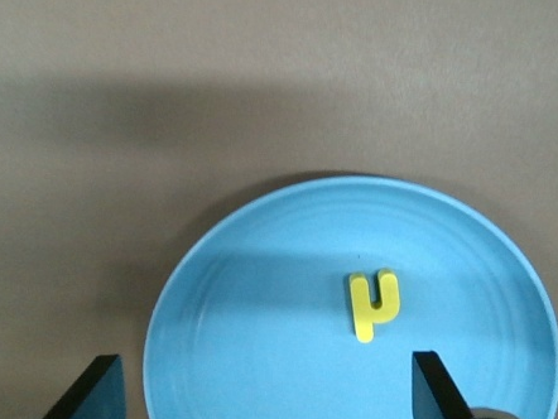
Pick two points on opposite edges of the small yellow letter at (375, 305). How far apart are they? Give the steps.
Real size ~ 2.2 cm
Opposite edges: (353, 308), (399, 302)
Size in the image = sqrt((399 - 353)**2 + (308 - 302)**2) = 46 px
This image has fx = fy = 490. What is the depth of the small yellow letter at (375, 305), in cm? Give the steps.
Distance from the camera = focal length * real size / size in the image = 490 * 2.2 / 46 = 23.4 cm
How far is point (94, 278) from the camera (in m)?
0.244
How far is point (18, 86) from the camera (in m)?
0.229
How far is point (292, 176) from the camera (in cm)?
23.7
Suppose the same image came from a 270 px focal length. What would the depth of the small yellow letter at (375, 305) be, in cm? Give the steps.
Distance from the camera = focal length * real size / size in the image = 270 * 2.2 / 46 = 12.9 cm
